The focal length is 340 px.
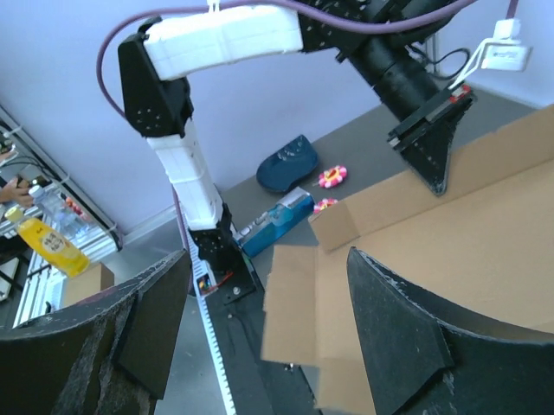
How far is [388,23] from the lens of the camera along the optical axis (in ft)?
1.141

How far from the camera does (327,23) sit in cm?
34.2

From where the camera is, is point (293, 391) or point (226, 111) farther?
point (226, 111)

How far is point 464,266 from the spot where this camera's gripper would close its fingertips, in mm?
292

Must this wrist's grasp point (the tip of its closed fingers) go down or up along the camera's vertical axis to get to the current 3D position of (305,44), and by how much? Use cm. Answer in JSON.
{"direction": "up", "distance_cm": 20.1}

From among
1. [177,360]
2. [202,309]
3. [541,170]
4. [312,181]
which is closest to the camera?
[541,170]

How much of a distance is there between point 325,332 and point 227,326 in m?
0.286

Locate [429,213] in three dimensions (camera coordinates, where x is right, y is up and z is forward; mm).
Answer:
(193, -3, 427)

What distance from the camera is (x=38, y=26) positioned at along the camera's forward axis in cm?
63.2

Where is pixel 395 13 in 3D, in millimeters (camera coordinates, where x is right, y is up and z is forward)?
(122, 204, 348)

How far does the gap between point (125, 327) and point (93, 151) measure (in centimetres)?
82.7

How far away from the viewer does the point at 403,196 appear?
436 mm

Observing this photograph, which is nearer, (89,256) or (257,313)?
(257,313)

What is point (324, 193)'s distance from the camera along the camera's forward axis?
30.44 inches

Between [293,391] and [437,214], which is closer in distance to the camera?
[437,214]

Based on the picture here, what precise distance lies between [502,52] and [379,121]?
56.9cm

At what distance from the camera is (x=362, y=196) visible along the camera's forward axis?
0.455 meters

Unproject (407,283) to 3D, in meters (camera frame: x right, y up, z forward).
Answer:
(0.041, -0.023, 0.106)

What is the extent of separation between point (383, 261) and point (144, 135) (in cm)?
35.3

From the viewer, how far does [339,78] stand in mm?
910

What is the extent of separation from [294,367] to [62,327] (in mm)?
512

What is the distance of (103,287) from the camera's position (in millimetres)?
740

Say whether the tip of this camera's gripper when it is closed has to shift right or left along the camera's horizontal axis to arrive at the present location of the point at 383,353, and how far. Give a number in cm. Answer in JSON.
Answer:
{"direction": "right", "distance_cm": 3.6}

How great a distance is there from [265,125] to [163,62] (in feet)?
1.733

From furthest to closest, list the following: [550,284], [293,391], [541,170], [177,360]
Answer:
[177,360], [293,391], [541,170], [550,284]

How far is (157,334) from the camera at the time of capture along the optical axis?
0.107m

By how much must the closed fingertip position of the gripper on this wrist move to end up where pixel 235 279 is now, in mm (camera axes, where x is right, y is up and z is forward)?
(-80, -118, 529)
